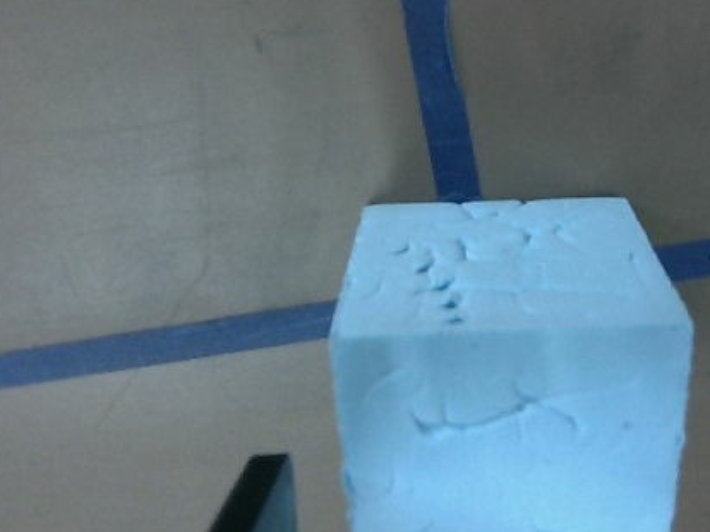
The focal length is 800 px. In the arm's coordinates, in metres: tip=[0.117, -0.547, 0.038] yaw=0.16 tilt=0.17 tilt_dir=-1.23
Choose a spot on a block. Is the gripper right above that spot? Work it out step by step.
Block: pixel (511, 405)
Where the gripper would land: (530, 467)
Error right in the picture ≈ -0.005 m
Error up in the picture ≈ 0.026 m
Picture right, in the arm's axes = (cos(yaw), sin(yaw)) = (cos(0.16), sin(0.16)) = (0.987, 0.159)
Picture up, in the arm's axes = (-sin(yaw), cos(yaw)) = (-0.159, 0.987)
Move = error right × picture right + error up × picture up = -0.005 × (0.987, 0.159) + 0.026 × (-0.159, 0.987) = (-0.009, 0.025) m
Target = tip + move = (0.117, -0.547) + (-0.009, 0.025) = (0.108, -0.522) m
Length of the move = √((-0.009)² + 0.025²) = 0.027 m
Lined up (within 0.02 m)? 0.027 ≥ 0.02, so no
